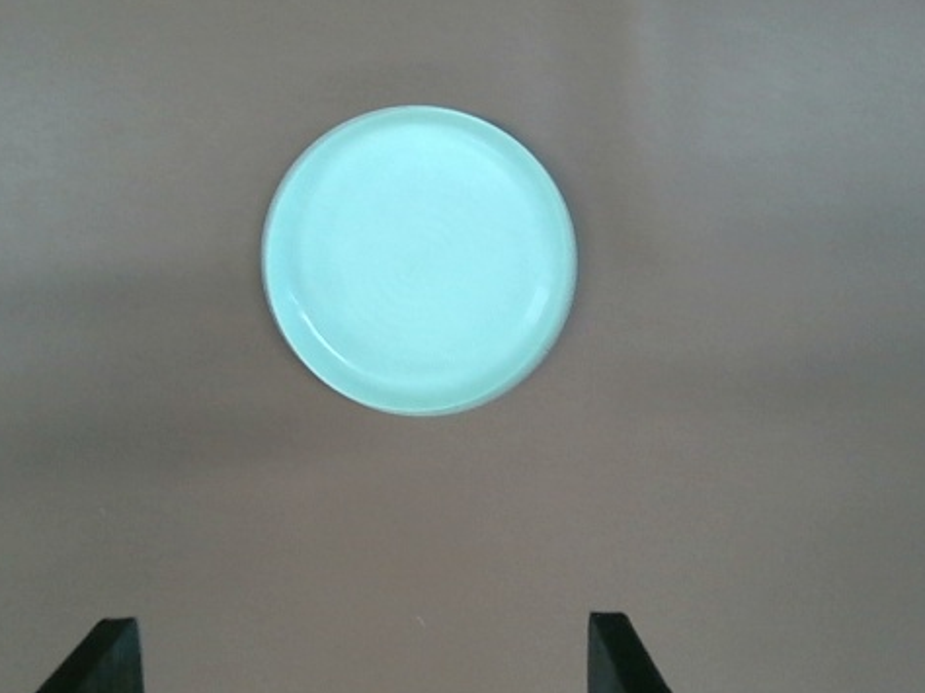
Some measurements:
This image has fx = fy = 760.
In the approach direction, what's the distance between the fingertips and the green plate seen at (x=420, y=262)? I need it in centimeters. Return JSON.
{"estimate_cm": 30.8}
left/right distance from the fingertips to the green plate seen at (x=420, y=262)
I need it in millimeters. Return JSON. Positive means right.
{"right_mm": 13}
